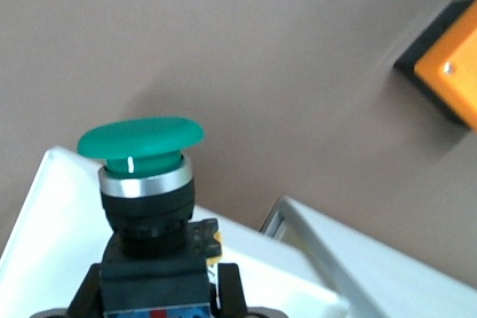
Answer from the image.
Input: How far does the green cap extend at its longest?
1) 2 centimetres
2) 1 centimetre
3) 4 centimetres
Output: 3) 4 centimetres
